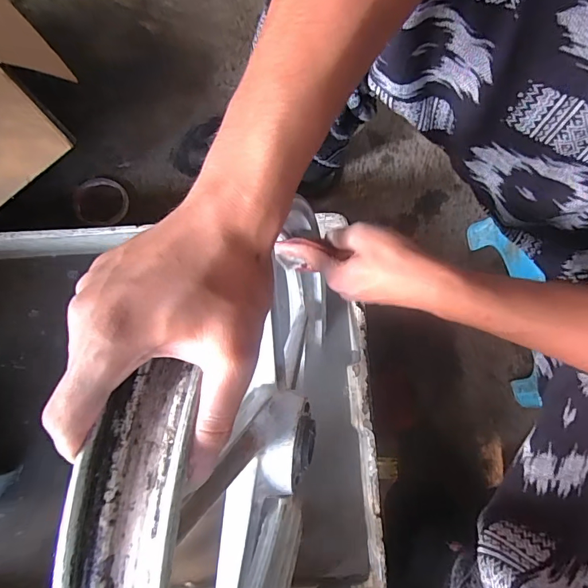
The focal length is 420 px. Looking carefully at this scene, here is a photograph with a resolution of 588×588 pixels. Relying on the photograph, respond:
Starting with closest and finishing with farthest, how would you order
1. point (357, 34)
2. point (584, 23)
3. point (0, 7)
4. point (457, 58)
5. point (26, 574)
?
point (357, 34) → point (584, 23) → point (457, 58) → point (26, 574) → point (0, 7)

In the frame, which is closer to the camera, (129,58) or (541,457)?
(541,457)

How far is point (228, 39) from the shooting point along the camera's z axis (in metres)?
0.733

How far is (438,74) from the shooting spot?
12.99 inches

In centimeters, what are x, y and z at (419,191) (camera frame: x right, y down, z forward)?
(20.6, -16.7, 67.9)

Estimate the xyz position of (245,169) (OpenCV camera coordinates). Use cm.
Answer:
(-2.1, -5.5, 18.3)

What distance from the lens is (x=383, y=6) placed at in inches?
6.70

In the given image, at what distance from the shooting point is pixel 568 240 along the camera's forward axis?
0.419 m

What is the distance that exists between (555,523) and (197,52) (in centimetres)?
81.6

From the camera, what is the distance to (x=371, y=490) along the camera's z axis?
0.500 meters

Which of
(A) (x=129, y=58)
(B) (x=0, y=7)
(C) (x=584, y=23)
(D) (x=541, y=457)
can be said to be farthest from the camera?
(A) (x=129, y=58)

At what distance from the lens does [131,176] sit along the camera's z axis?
2.263 ft

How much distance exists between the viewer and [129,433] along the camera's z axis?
0.200m

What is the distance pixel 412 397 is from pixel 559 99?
1.439ft

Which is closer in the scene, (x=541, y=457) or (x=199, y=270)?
(x=199, y=270)

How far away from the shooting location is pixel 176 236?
189mm

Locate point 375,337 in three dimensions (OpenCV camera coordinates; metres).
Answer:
(0.123, 0.066, 0.629)

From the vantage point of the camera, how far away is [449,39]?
0.291 m

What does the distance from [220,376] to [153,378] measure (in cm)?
4.8

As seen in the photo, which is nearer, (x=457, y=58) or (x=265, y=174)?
(x=265, y=174)

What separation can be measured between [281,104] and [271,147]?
0.017 metres

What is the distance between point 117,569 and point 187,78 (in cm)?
74.8

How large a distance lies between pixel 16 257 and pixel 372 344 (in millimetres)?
549
